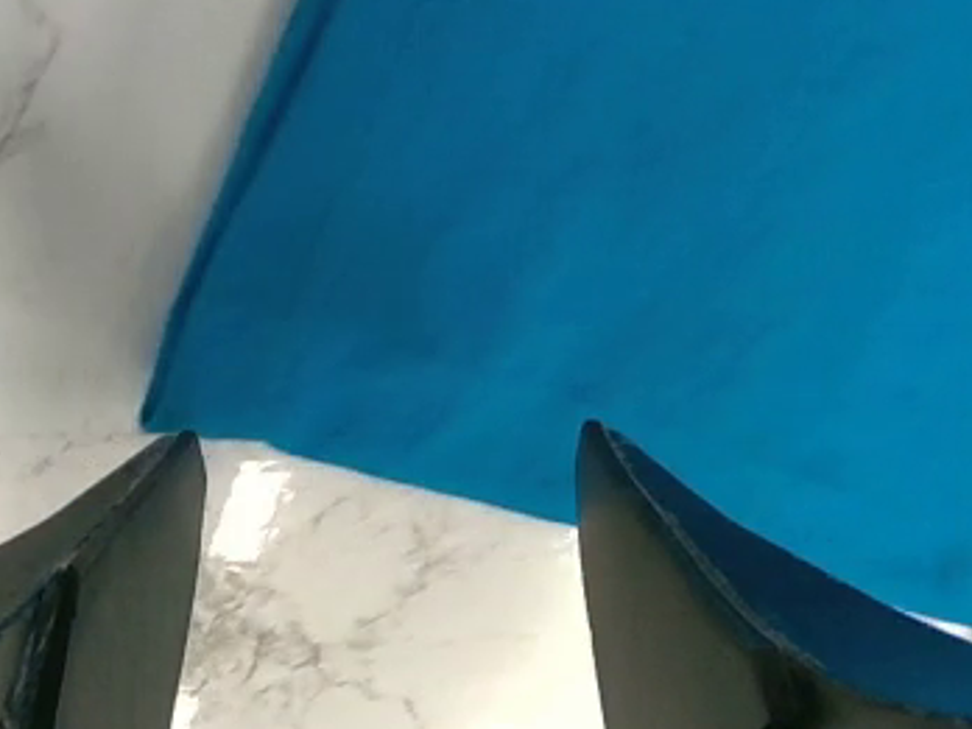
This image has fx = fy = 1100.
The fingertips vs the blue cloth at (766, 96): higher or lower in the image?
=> lower
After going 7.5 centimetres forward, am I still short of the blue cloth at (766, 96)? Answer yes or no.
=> no
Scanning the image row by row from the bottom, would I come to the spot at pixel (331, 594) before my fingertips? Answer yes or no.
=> yes
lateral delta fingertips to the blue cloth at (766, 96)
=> 2.4 inches to the right
